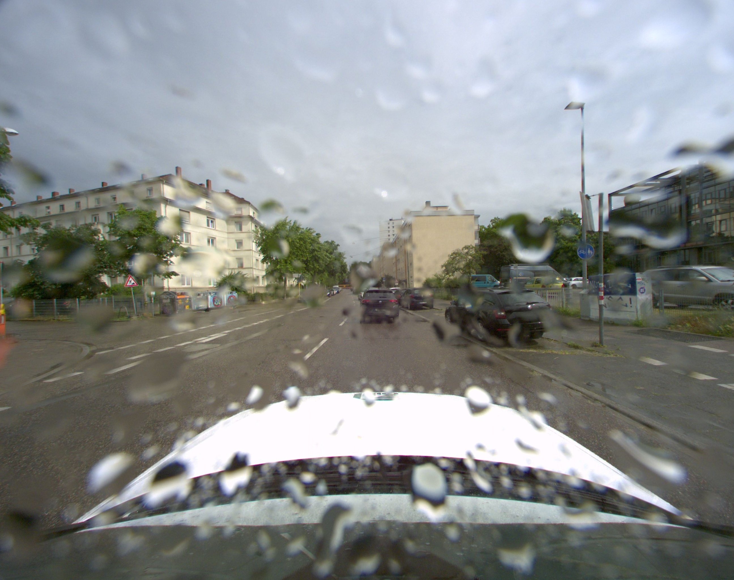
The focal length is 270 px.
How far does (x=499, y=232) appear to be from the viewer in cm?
5484

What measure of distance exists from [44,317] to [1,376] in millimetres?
23901

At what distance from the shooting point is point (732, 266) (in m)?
7.71

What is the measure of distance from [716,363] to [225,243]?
51415mm

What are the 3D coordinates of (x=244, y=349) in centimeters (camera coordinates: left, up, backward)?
(331, -157, -715)

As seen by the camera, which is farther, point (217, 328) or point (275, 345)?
point (217, 328)

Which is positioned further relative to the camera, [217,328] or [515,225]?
[515,225]

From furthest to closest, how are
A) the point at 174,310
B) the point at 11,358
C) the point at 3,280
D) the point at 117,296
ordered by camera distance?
1. the point at 117,296
2. the point at 174,310
3. the point at 3,280
4. the point at 11,358

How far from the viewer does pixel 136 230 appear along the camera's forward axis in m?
18.5

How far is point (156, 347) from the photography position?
26.0 ft

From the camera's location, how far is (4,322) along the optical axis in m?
9.72

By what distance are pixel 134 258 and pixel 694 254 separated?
212 ft

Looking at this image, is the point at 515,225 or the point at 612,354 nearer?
the point at 612,354

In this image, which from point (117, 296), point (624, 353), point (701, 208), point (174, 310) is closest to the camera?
point (624, 353)

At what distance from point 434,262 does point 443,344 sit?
4803cm

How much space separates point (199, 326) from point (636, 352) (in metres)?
14.5

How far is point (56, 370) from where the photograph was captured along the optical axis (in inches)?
234

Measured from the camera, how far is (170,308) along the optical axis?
19.1 metres

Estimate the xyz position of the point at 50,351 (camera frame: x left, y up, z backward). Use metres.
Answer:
(9.43, -1.82, -8.06)

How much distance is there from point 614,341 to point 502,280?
771 inches

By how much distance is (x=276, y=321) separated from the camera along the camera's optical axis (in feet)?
42.4

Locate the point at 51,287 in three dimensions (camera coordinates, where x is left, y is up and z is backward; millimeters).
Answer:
(24688, 38, -21155)

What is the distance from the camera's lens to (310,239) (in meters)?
36.5
